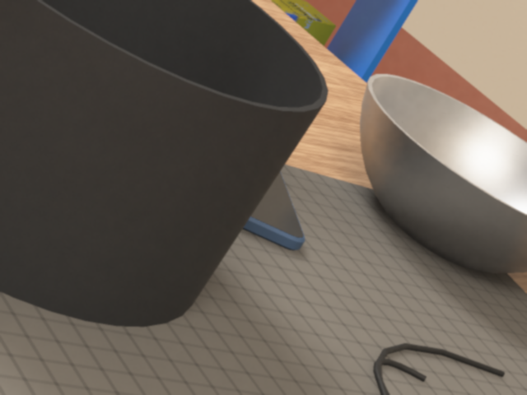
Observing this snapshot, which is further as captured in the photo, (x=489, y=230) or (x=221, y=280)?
(x=489, y=230)

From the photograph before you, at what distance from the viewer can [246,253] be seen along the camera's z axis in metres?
0.874

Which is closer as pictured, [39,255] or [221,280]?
[39,255]

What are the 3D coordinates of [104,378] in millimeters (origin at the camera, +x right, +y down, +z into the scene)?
(-63, 72, 678)

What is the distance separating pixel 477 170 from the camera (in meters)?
1.129

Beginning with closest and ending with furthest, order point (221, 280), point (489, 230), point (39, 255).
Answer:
point (39, 255), point (221, 280), point (489, 230)

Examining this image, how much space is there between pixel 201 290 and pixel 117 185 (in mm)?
109

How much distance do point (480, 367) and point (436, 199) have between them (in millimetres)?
121

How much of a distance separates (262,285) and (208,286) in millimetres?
45

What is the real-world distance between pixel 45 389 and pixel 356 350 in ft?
0.760

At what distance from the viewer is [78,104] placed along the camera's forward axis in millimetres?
662

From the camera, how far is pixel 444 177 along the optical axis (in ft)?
3.204

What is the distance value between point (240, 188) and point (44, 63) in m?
0.106

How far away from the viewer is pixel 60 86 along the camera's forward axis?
0.660 meters

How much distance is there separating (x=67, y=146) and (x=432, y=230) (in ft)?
1.250

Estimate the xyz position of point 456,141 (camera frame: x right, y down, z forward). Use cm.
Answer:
(12.7, -3.7, 113.0)

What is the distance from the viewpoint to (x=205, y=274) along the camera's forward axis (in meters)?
0.754

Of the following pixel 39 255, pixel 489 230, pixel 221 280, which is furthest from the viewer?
pixel 489 230

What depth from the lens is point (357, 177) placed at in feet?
3.577

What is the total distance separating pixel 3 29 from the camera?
0.659 meters

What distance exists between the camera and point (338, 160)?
1.099m

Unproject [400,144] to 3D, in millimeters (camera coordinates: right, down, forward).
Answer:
(79, -31, 992)
